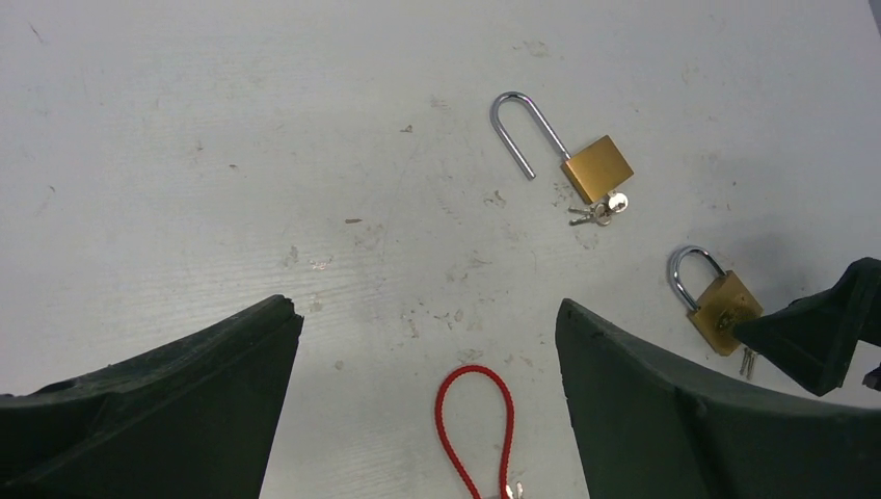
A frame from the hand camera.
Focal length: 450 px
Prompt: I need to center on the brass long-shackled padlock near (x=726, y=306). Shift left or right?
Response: I'd say right.

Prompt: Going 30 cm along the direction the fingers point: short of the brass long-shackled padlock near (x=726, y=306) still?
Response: No.

